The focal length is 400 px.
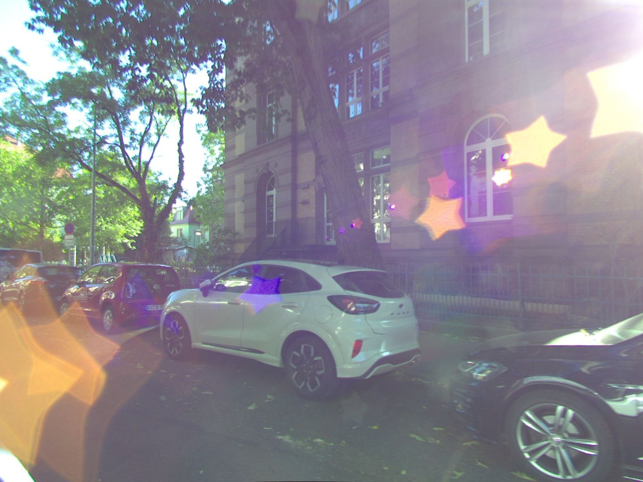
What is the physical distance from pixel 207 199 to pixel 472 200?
1008 inches

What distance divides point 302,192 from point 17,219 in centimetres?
2144

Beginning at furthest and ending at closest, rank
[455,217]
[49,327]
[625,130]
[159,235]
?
[159,235] > [455,217] > [625,130] > [49,327]

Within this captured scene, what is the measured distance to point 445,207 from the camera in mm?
12164

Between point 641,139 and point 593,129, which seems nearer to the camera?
point 641,139

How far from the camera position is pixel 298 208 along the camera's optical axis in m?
17.7

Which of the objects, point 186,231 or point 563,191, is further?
point 186,231

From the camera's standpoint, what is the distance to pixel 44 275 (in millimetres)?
10837

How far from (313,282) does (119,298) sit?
197 inches

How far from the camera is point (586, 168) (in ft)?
31.9

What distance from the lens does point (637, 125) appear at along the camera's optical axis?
9.02 metres

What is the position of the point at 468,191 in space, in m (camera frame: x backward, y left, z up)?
(-12.17, -4.37, 1.44)

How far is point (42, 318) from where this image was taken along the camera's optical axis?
1059 centimetres

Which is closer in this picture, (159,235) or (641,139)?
(641,139)

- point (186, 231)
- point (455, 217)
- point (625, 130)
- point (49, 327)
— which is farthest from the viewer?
point (186, 231)

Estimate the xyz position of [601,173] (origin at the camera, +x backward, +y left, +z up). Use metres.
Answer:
(-9.51, -6.44, 1.52)

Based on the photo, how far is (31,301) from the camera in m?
10.3

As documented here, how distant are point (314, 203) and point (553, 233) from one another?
927 centimetres

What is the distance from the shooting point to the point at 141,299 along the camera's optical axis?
26.6 feet

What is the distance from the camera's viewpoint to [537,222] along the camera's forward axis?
10254 mm

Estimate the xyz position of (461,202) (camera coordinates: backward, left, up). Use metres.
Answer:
(-12.06, -4.15, 1.12)

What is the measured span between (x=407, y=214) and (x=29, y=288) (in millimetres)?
11300

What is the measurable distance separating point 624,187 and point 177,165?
17.0 metres
